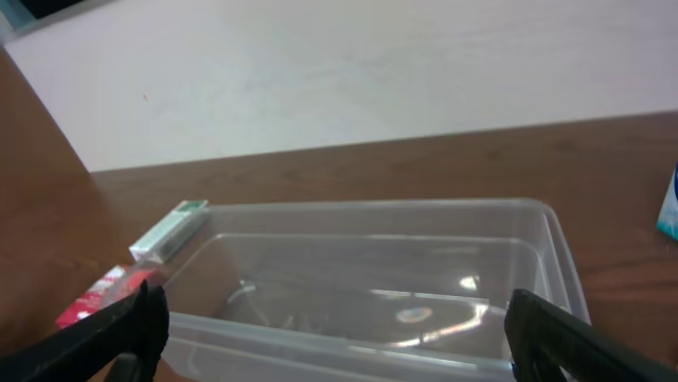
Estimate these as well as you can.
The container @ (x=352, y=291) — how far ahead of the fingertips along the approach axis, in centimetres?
19.0 cm.
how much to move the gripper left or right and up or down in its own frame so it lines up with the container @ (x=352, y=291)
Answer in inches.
Right 0.6 in and down 6.2 in.
